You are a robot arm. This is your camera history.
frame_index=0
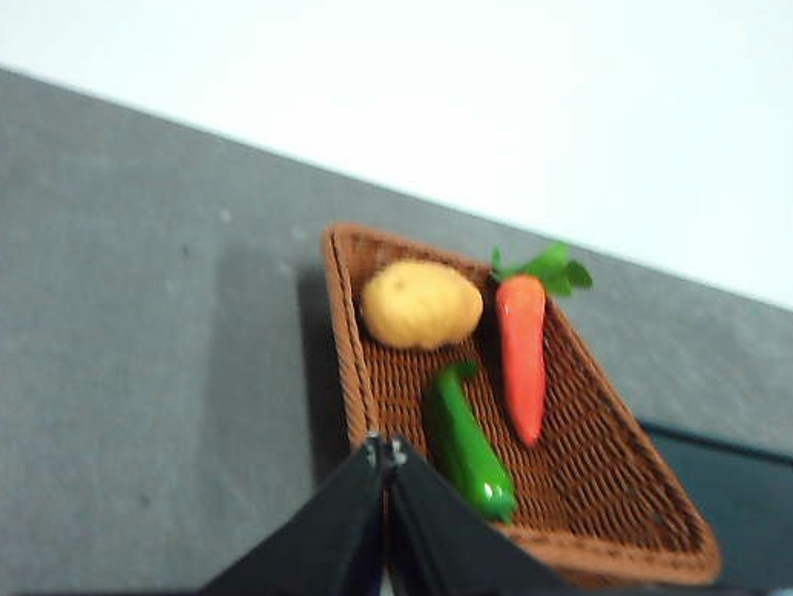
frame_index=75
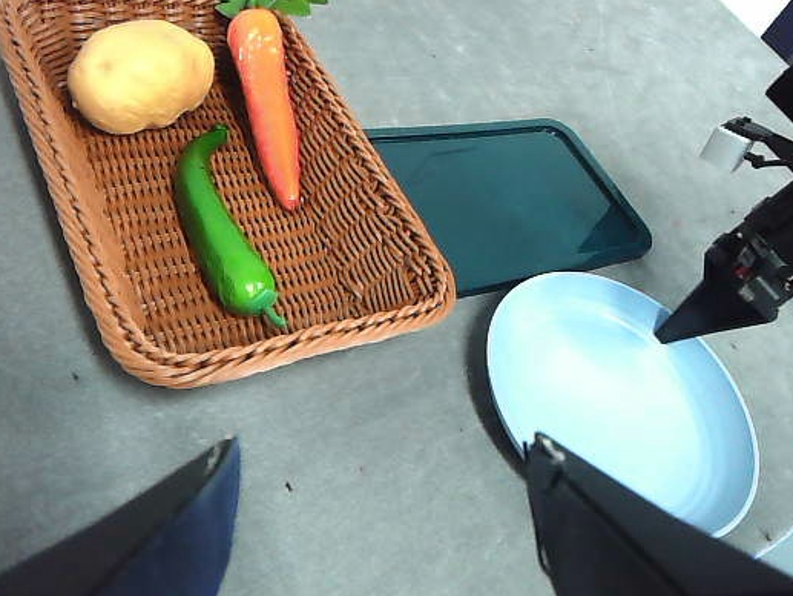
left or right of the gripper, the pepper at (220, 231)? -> left
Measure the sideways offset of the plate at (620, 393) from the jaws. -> right 16.2cm
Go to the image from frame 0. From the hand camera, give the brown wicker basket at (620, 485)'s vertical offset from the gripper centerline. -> down 16.1cm
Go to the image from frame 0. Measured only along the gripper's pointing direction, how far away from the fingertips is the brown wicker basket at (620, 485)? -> 22.9cm
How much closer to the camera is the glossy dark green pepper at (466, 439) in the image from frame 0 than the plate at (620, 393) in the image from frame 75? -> 10.2cm
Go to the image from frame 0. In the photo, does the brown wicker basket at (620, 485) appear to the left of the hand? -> no
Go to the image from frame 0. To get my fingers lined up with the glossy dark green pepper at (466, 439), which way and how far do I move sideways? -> right 4.4cm
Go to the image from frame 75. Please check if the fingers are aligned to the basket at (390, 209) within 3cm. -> yes
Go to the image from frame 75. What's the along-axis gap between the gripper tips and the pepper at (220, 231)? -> 26.7cm
